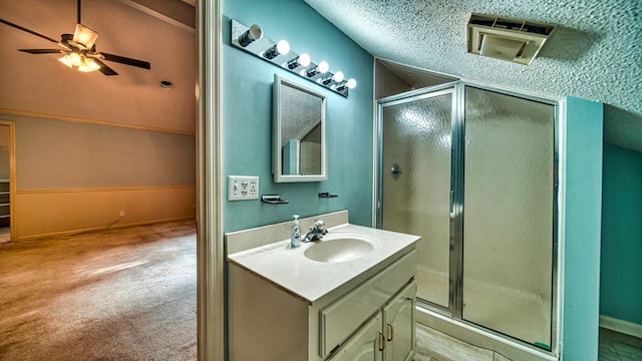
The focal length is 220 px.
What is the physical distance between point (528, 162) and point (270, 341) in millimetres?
1737

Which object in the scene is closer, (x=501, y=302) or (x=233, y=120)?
(x=233, y=120)

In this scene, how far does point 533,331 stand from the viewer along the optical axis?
137 cm

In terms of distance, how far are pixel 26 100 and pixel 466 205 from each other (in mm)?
5825

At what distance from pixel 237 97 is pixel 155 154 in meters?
4.93

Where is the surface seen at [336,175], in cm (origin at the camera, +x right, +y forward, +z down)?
(11, 163, -3)

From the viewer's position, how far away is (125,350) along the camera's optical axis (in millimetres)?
1384

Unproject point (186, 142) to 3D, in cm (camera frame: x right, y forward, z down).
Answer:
(-320, 522, -89)

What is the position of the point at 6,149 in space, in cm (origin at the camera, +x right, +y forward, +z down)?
(-540, 379, -53)

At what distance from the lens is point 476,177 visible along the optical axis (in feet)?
5.11

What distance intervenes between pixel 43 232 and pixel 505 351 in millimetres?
6210

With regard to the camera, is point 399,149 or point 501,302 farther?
point 399,149

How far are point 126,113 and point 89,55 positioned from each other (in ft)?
7.12

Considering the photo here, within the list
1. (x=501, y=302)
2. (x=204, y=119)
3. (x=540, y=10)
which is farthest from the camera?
(x=501, y=302)

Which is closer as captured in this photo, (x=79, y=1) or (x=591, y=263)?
(x=591, y=263)

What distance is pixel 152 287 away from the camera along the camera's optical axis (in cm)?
215

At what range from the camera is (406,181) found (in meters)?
1.92

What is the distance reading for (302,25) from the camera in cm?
136

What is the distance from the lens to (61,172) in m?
3.81

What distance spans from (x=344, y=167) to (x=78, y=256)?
372 cm

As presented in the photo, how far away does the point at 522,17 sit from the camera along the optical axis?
27.9 inches

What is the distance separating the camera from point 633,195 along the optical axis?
5.22 feet

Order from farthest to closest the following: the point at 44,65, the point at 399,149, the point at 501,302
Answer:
the point at 44,65 > the point at 399,149 > the point at 501,302
